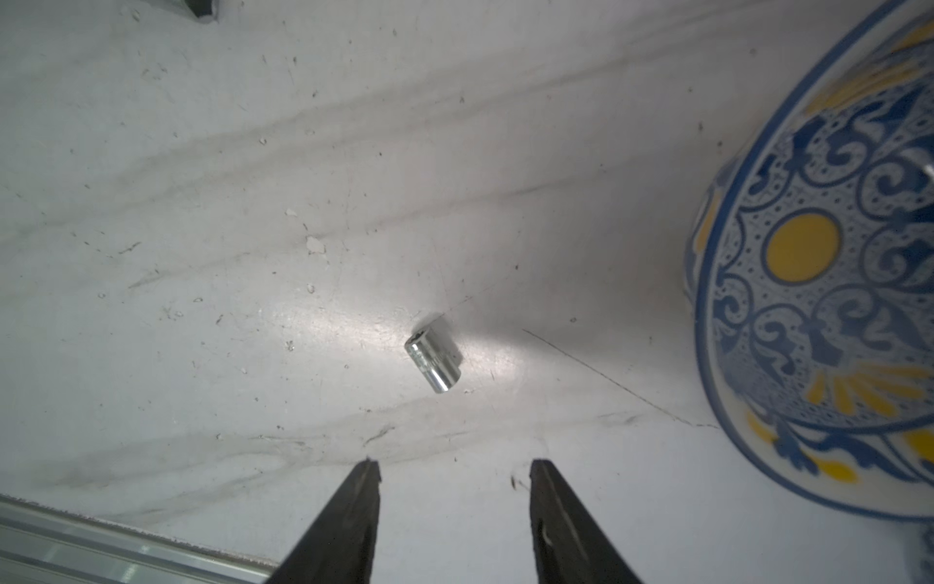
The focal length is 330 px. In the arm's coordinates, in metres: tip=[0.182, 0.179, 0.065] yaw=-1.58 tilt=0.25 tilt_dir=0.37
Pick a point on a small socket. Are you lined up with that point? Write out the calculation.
Small socket: pixel (434, 360)
Going straight down, the gripper lands at: (470, 381)
Gap right in the picture ≈ -0.014 m
Gap up in the picture ≈ 0.013 m
Picture right, in the arm's axes = (cos(yaw), sin(yaw)) = (cos(-1.58), sin(-1.58)) = (-0.009, -1.000)
Picture up, in the arm's axes = (-sin(yaw), cos(yaw)) = (1.000, -0.009)
Move = gap right · picture right + gap up · picture up = -0.014 · (-0.009, -1.000) + 0.013 · (1.000, -0.009) = (0.013, 0.014) m
Target = tip + move = (0.182, 0.179) + (0.013, 0.014) = (0.195, 0.193) m
Length of the move = √(0.013² + 0.014²) = 0.019 m
Lined up (within 0.02 m)? 0.019 < 0.02, so yes
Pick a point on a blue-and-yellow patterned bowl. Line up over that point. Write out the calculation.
Blue-and-yellow patterned bowl: pixel (818, 282)
Going straight down, the gripper lands at: (470, 381)
Gap right in the picture ≈ 0.125 m
Gap up in the picture ≈ 0.049 m
Picture right, in the arm's axes = (cos(yaw), sin(yaw)) = (cos(-1.58), sin(-1.58)) = (-0.009, -1.000)
Picture up, in the arm's axes = (-sin(yaw), cos(yaw)) = (1.000, -0.009)
Move = gap right · picture right + gap up · picture up = 0.125 · (-0.009, -1.000) + 0.049 · (1.000, -0.009) = (0.048, -0.125) m
Target = tip + move = (0.182, 0.179) + (0.048, -0.125) = (0.230, 0.054) m
Length of the move = √(0.048² + (-0.125)²) = 0.134 m
Lined up before the move (within 0.02 m)? 0.134 ≥ 0.02, so no
